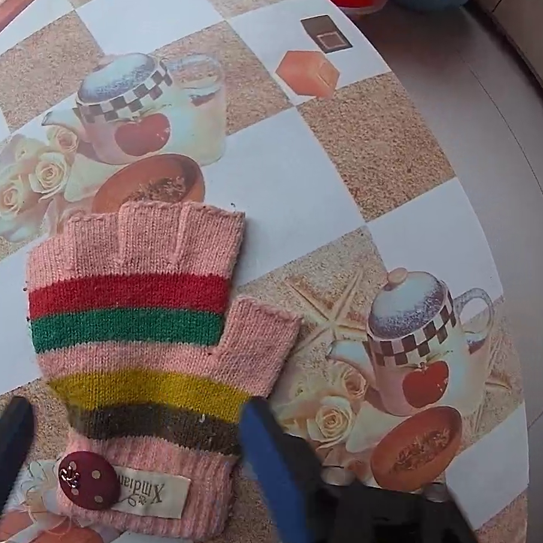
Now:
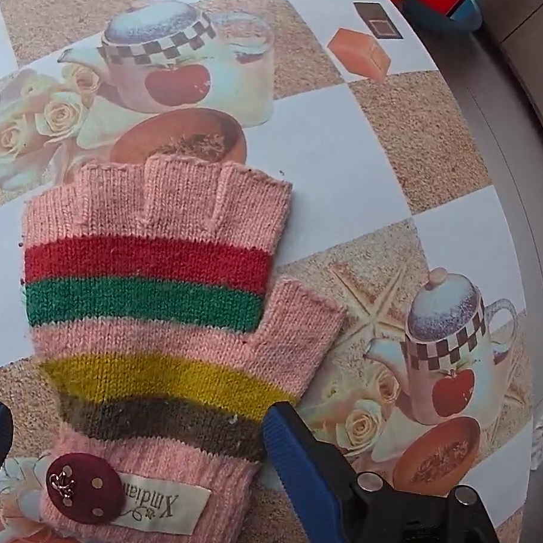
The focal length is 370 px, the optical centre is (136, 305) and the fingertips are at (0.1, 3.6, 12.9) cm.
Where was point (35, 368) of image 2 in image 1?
[46, 386]
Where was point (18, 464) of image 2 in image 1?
[40, 466]
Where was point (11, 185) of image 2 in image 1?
[15, 237]
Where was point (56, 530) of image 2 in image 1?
[72, 519]
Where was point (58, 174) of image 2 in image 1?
[52, 226]
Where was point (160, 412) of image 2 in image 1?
[145, 416]
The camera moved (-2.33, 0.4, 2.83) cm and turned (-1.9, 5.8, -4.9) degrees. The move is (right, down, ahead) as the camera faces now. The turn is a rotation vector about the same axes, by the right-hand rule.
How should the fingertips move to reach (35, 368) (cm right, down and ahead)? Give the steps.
Same point in image 1: (46, 386)
Lens distortion: small
Corrected for the turn = (46, 386) rotated by (1.9, -5.8, 4.9) degrees = (0, 366)
Disparity in x = 0 - 35 = -35 px
Pixels from centre = 0 - 136 = -136 px
Depth = (focal length * move right - pixels from centre * move ahead) / disparity = (370 * (-2.33) - (-136) * 2.83) / (-35) = (-862.1 - (-384.88)) / (-35) = -477.22 / (-35) = 13.6 cm
Right of the camera ≈ -3.9 cm
Down from the camera ≈ 2.4 cm
From the fingertips = (right, down, depth) - fingertips = (-3.9, 2.4, 13.6) - (0.1, 3.6, 12.9) = (-4.0, -1.2, 0.7) cm
If I closed now, would that point be between the fingertips? maybe
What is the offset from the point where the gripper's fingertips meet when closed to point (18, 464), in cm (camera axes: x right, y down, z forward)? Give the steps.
Same point in image 1: (40, 466)
Lens distortion: large, but it mostly cancels out here
Corrected for the turn = (40, 466) rotated by (1.9, -5.8, 4.9) degrees = (-13, 446)
Disparity in x = -13 - 18 = -31 px
Pixels from centre = -13 - 136 = -149 px
Depth = (focal length * move right - pixels from centre * move ahead) / disparity = (370 * (-2.33) - (-149) * 2.83) / (-31) = (-862.1 - (-421.67)) / (-31) = -440.43 / (-31) = 14.2 cm
Right of the camera ≈ -5.1 cm
Down from the camera ≈ 6.8 cm
From the fingertips = (right, down, depth) - fingertips = (-5.1, 6.8, 14.2) - (0.1, 3.6, 12.9) = (-5.2, 3.2, 1.3) cm
If I closed now, would that point be between the fingertips? no
